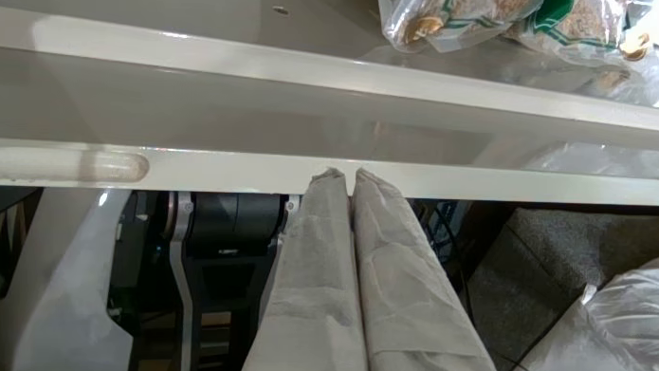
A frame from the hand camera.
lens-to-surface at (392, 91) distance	30.8 centimetres
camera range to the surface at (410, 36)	31.6 centimetres
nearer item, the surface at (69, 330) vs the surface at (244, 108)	the surface at (244, 108)
